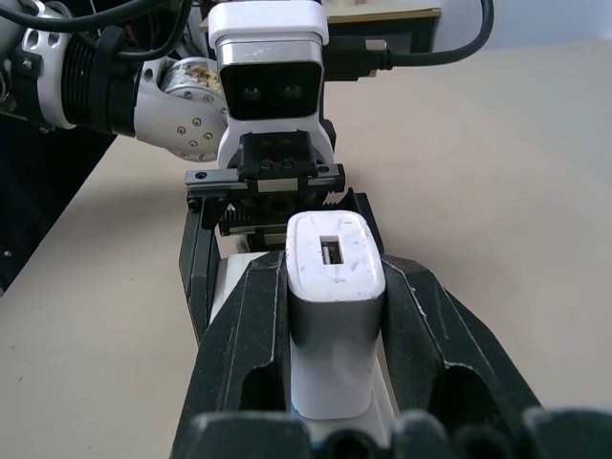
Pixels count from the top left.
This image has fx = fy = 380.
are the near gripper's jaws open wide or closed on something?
They're closed on a white block with a rectangular slot in its end.

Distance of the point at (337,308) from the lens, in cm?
Roughly 8.0 centimetres.

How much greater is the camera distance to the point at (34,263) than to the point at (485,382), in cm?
Roughly 17.0 centimetres.

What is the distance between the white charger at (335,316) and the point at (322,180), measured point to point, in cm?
Roughly 9.1 centimetres.

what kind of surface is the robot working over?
It's a plain, light beige tabletop.

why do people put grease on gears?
It cuts friction and wear between the teeth.

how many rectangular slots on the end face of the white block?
just one

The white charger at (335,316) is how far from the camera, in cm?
Roughly 8.2 centimetres.

